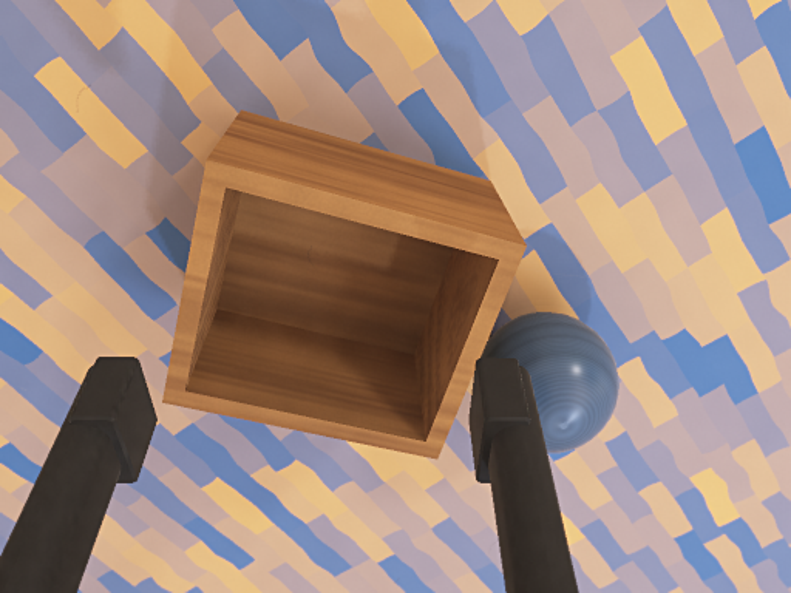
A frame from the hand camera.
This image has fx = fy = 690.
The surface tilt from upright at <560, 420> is 84°.
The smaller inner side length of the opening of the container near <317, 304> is 5.5cm.
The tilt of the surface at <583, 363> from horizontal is 50°.
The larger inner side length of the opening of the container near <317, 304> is 6.4cm.
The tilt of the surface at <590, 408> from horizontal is 24°.
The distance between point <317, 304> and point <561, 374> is 7.6cm.
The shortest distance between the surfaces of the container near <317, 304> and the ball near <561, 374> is 1.1cm.
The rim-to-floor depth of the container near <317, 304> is 4.4cm.
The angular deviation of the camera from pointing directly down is 27°.
